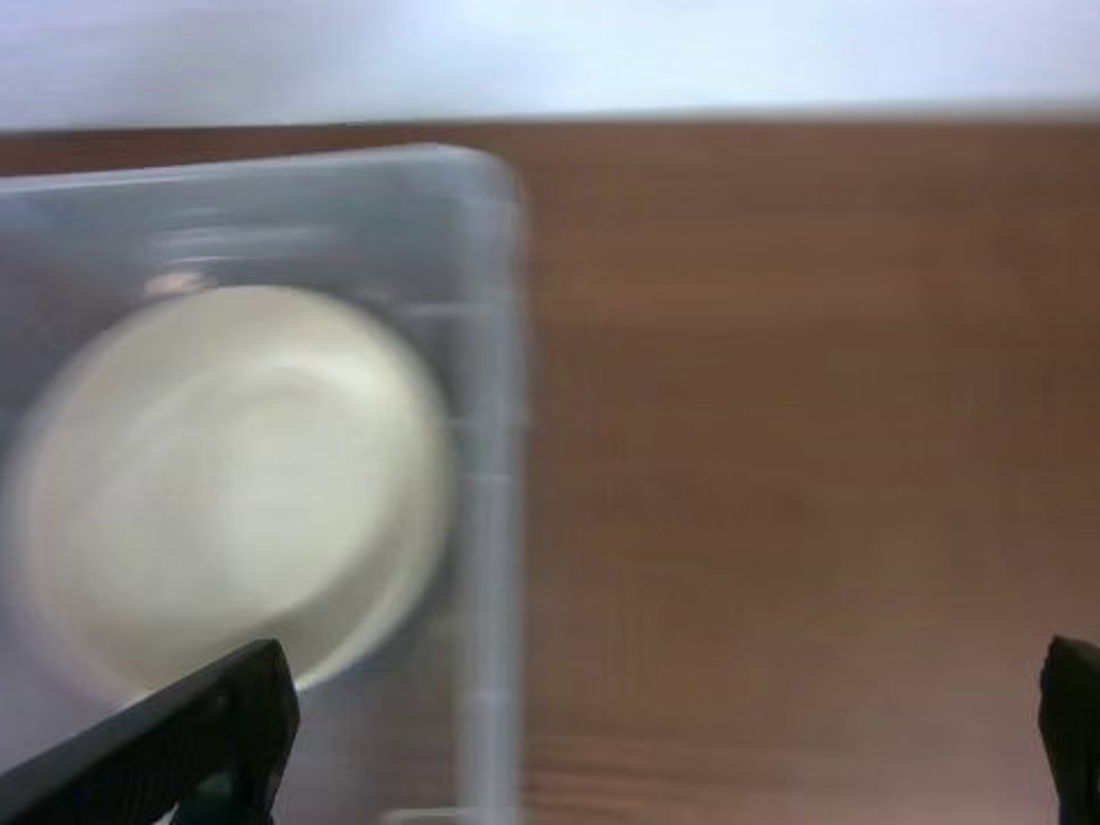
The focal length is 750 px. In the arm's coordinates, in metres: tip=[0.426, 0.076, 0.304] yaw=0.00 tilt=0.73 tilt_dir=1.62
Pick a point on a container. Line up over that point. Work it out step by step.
Container: at (379, 228)
Spot straight below the gripper: (679, 651)
Error right in the image ≈ -0.152 m
Error up in the image ≈ 0.207 m
Image right, in the arm's axes = (cos(yaw), sin(yaw)) = (cos(0.00), sin(0.00)) = (1.000, 0.000)
Image up, in the arm's axes = (-sin(yaw), cos(yaw)) = (0.000, 1.000)
Move = error right × image right + error up × image up = -0.152 × (1.000, 0.000) + 0.207 × (0.000, 1.000) = (-0.152, 0.207) m
Goal = tip + move = (0.426, 0.076) + (-0.152, 0.207) = (0.274, 0.283) m
Length of the move = √((-0.152)² + 0.207²) = 0.257 m
Lined up before the move (within 0.02 m)? 0.257 ≥ 0.02, so no
